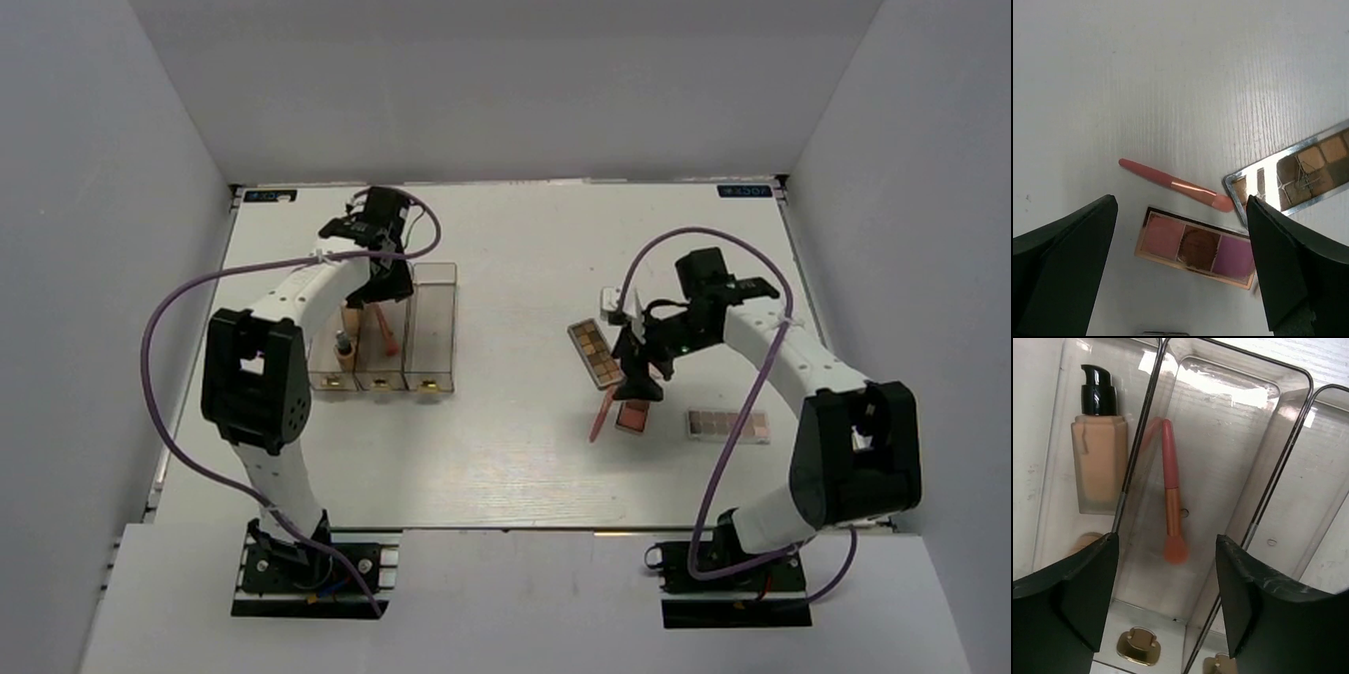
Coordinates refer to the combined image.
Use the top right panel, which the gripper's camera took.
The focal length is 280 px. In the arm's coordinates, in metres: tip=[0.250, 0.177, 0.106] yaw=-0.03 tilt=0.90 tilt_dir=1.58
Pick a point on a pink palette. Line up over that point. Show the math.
Pink palette: pixel (1196, 246)
Going straight down, the gripper lands at: (1189, 192)
Gap right in the picture ≈ 0.007 m
Gap up in the picture ≈ -0.048 m
Picture right, in the arm's axes = (cos(yaw), sin(yaw)) = (cos(-0.03), sin(-0.03)) = (1.000, -0.030)
Picture up, in the arm's axes = (-sin(yaw), cos(yaw)) = (0.030, 1.000)
Move = gap right × picture right + gap up × picture up = 0.007 × (1.000, -0.030) + (-0.048) × (0.030, 1.000) = (0.006, -0.048) m
Goal = tip + move = (0.250, 0.177) + (0.006, -0.048) = (0.256, 0.129) m
Distance to move = √(0.006² + (-0.048)²) = 0.048 m
Already lined up (within 0.02 m)? 0.048 ≥ 0.02, so no
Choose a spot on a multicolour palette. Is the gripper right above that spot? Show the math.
Multicolour palette: pixel (1308, 164)
Going straight down, the gripper lands at: (1189, 192)
Gap right in the picture ≈ 0.100 m
Gap up in the picture ≈ 0.024 m
Picture right, in the arm's axes = (cos(yaw), sin(yaw)) = (cos(-0.03), sin(-0.03)) = (1.000, -0.030)
Picture up, in the arm's axes = (-sin(yaw), cos(yaw)) = (0.030, 1.000)
Move = gap right × picture right + gap up × picture up = 0.100 × (1.000, -0.030) + 0.024 × (0.030, 1.000) = (0.101, 0.021) m
Goal = tip + move = (0.250, 0.177) + (0.101, 0.021) = (0.351, 0.198) m
Distance to move = √(0.101² + 0.021²) = 0.103 m
Lined up (within 0.02 m)? 0.103 ≥ 0.02, so no
